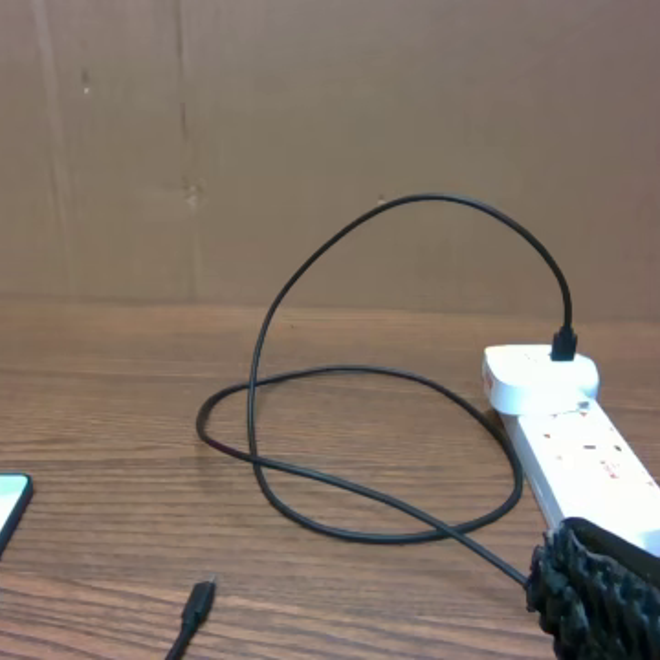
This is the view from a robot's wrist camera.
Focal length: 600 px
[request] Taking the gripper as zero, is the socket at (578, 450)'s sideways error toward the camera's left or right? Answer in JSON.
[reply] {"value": "right"}
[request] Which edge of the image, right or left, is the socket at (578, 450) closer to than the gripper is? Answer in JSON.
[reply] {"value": "right"}
